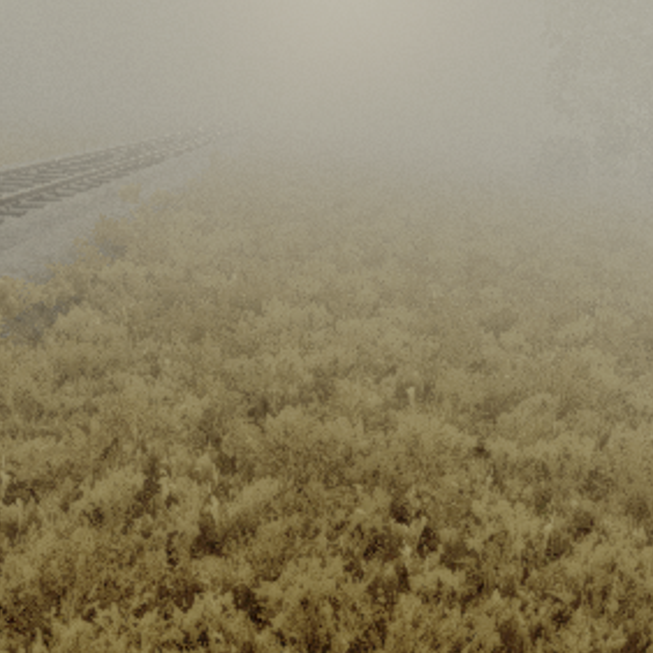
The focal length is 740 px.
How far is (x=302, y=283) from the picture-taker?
11.9 metres

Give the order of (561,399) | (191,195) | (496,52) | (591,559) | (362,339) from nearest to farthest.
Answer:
(591,559), (561,399), (362,339), (191,195), (496,52)

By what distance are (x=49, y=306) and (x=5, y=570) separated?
6.90 metres

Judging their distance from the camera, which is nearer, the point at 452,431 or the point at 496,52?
the point at 452,431

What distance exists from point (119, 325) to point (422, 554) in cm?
554

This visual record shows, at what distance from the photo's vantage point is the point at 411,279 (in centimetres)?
1252

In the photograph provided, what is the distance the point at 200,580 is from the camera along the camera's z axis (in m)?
4.62

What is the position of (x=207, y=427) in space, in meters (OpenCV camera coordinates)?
(-1.10, 1.02, 7.59)

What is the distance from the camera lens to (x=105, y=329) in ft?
30.8

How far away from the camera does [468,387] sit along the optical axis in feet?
25.3

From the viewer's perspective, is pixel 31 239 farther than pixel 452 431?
Yes

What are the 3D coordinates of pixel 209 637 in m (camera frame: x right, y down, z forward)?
(-0.64, 1.78, 4.26)

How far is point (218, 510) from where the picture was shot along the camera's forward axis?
18.7 feet

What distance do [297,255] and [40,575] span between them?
1084 centimetres

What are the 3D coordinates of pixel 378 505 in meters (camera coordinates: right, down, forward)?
(0.39, 1.31, 5.29)

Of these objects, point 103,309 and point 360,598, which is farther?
point 103,309

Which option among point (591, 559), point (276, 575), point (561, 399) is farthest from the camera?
point (561, 399)

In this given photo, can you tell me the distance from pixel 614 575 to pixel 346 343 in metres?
5.05

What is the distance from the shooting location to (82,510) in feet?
19.8

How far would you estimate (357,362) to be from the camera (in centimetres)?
912
